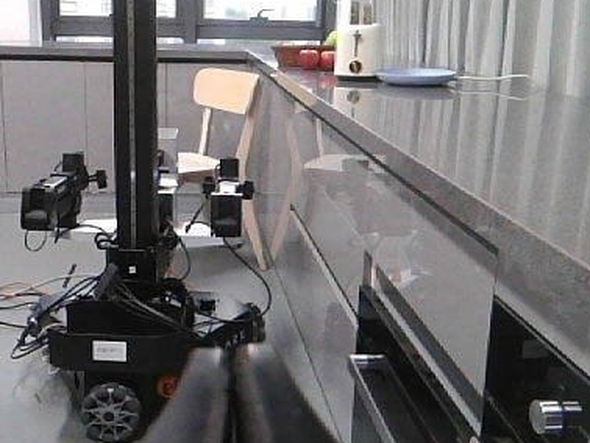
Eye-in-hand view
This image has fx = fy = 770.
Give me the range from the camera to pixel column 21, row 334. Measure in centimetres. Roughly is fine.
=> about 241 centimetres
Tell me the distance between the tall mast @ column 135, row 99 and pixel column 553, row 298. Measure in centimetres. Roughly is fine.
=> about 145 centimetres
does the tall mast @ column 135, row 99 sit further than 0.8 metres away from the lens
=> yes
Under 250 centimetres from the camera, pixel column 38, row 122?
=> no
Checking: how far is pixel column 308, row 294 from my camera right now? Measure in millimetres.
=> about 2127 millimetres
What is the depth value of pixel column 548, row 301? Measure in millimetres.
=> about 737 millimetres
